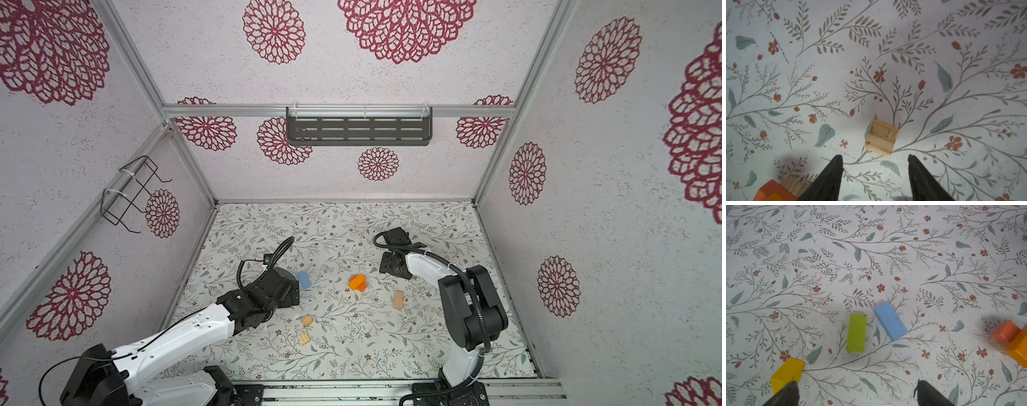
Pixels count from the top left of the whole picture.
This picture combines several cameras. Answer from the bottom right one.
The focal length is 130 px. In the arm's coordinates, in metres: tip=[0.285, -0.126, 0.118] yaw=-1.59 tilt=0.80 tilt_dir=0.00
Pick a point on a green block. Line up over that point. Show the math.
Green block: at (856, 333)
Where the gripper would land: (860, 374)
Offset right in the picture: about -0.004 m
Offset up in the picture: about 0.061 m
Picture right, in the arm's axes = (cos(yaw), sin(yaw)) = (cos(-1.59), sin(-1.59)) = (-0.019, -1.000)
Picture up, in the arm's axes = (-sin(yaw), cos(yaw)) = (1.000, -0.019)
Move = offset right * picture right + offset up * picture up = -0.004 * (-0.019, -1.000) + 0.061 * (1.000, -0.019) = (0.061, 0.003) m
Target = tip + move = (0.285, -0.126) + (0.061, 0.003) = (0.346, -0.123) m
Length of the move = sqrt(0.061^2 + 0.003^2) = 0.061 m
Lined up before the move (within 0.02 m)? 0.061 >= 0.02, so no
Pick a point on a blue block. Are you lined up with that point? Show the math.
Blue block: at (890, 320)
Where the gripper would land: (860, 374)
Offset right in the picture: about 0.052 m
Offset up in the picture: about 0.080 m
Picture right, in the arm's axes = (cos(yaw), sin(yaw)) = (cos(-1.59), sin(-1.59)) = (-0.019, -1.000)
Picture up, in the arm's axes = (-sin(yaw), cos(yaw)) = (1.000, -0.019)
Move = offset right * picture right + offset up * picture up = 0.052 * (-0.019, -1.000) + 0.080 * (1.000, -0.019) = (0.079, -0.054) m
Target = tip + move = (0.285, -0.126) + (0.079, -0.054) = (0.364, -0.180) m
Length of the move = sqrt(0.079^2 + (-0.054)^2) = 0.096 m
Lined up (within 0.02 m)? 0.096 >= 0.02, so no
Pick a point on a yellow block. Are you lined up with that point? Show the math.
Yellow block: at (788, 374)
Where the gripper would land: (860, 374)
Offset right in the picture: about -0.107 m
Offset up in the picture: about 0.004 m
Picture right, in the arm's axes = (cos(yaw), sin(yaw)) = (cos(-1.59), sin(-1.59)) = (-0.019, -1.000)
Picture up, in the arm's axes = (-sin(yaw), cos(yaw)) = (1.000, -0.019)
Move = offset right * picture right + offset up * picture up = -0.107 * (-0.019, -1.000) + 0.004 * (1.000, -0.019) = (0.006, 0.107) m
Target = tip + move = (0.285, -0.126) + (0.006, 0.107) = (0.291, -0.019) m
Length of the move = sqrt(0.006^2 + 0.107^2) = 0.107 m
Lined up (within 0.02 m)? 0.107 >= 0.02, so no
